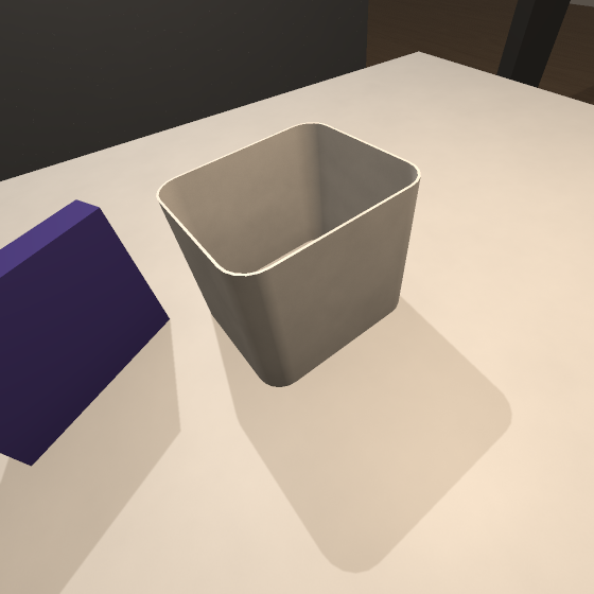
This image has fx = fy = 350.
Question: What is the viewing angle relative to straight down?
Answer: Approximately 41°.

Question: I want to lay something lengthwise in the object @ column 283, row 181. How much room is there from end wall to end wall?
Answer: Approximately 0.134 metres.

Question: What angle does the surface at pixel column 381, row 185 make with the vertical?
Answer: Approximately 0°.

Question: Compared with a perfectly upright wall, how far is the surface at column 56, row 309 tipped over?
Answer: Approximately 0°.

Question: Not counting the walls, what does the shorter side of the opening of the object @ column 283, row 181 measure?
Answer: Approximately 0.115 metres.

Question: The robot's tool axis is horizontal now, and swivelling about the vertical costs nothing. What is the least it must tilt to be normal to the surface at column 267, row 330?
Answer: Approximately 0°.

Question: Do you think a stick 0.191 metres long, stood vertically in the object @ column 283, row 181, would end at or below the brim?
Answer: No.

